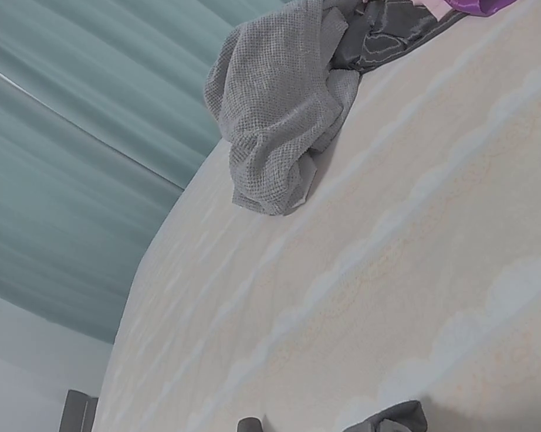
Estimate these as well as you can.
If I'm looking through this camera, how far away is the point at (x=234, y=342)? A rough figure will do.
It's about 23cm away.
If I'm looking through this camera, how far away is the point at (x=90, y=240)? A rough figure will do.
It's about 195cm away.
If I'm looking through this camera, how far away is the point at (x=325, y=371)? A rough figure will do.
It's about 13cm away.
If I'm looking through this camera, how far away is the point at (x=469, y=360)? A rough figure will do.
It's about 8cm away.
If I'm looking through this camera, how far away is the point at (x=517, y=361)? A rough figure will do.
It's about 6cm away.
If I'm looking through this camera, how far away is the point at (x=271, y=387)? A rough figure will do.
It's about 16cm away.
